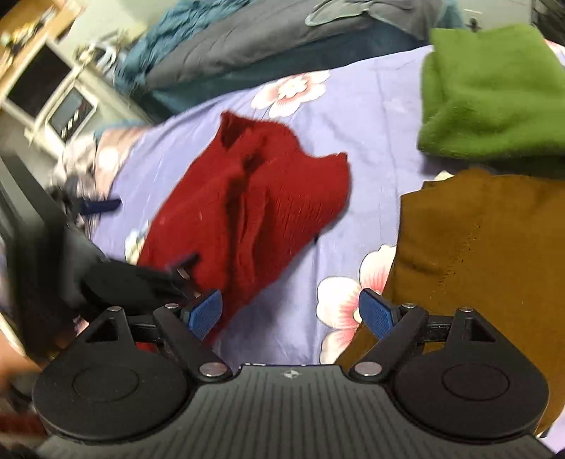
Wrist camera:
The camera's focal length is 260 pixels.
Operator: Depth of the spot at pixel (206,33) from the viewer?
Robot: About 951 millimetres.
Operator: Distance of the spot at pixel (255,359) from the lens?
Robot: About 293 millimetres.
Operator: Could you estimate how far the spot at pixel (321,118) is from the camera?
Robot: About 425 millimetres.
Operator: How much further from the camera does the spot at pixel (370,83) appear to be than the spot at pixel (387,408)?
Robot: About 376 millimetres.
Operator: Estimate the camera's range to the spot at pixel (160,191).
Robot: About 518 millimetres.
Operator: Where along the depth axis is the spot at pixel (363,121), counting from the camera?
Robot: About 387 millimetres.
